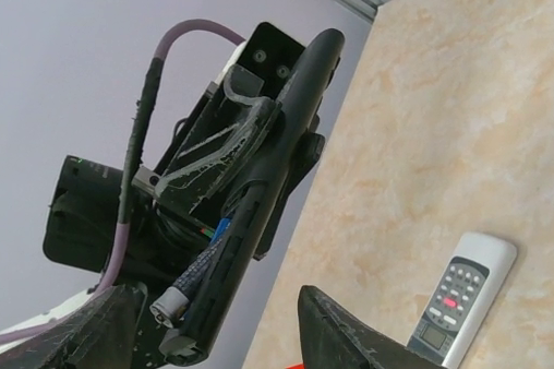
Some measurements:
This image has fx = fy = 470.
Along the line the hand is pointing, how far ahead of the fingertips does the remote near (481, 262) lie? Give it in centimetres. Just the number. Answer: 16.1
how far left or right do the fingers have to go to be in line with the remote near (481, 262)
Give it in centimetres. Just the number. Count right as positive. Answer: 22.6
